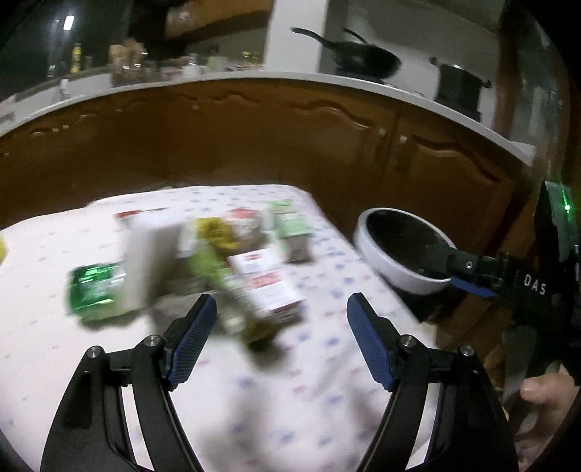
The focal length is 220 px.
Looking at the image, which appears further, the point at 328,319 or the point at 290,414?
the point at 328,319

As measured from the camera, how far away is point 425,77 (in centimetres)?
71.4

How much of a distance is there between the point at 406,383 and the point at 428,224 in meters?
0.439

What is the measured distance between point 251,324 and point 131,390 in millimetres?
132

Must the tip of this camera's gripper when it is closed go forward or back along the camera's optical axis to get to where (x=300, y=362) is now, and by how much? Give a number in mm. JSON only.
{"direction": "forward", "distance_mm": 56}

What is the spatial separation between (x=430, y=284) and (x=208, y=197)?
40.6 cm

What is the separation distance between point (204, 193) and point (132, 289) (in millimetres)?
304

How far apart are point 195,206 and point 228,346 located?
26.7 centimetres

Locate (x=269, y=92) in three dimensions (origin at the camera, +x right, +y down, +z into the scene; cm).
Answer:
(-4.7, -56.9, 74.2)

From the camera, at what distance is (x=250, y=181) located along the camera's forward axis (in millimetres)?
1011

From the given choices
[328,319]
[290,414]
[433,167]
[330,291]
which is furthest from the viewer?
[433,167]

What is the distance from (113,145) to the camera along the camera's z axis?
3.210 ft

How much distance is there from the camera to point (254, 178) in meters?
0.987

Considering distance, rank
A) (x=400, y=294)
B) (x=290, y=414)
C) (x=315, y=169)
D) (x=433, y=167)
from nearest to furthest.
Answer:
1. (x=290, y=414)
2. (x=400, y=294)
3. (x=433, y=167)
4. (x=315, y=169)

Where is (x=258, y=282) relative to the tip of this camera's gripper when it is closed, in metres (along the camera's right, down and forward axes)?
(-0.024, 0.009, 0.090)

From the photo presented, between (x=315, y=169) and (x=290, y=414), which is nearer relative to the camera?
(x=290, y=414)

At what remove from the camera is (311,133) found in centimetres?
74.1

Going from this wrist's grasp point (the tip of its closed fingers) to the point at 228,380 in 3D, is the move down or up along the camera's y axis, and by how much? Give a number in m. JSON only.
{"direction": "down", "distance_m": 0.088}

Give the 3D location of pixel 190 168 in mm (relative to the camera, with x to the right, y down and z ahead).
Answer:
(-546, -422, 1221)

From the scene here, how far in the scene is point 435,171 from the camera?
1.820 ft

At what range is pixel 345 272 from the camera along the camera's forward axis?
0.292 metres

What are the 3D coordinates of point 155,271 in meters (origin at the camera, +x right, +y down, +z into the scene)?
(-0.098, 0.026, 0.153)

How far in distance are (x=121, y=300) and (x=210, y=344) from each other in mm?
103

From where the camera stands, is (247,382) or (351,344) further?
(351,344)

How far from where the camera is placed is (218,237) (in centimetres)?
25.3

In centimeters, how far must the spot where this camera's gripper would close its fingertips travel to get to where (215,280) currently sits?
7.6

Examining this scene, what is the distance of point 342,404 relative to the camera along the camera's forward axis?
0.498ft
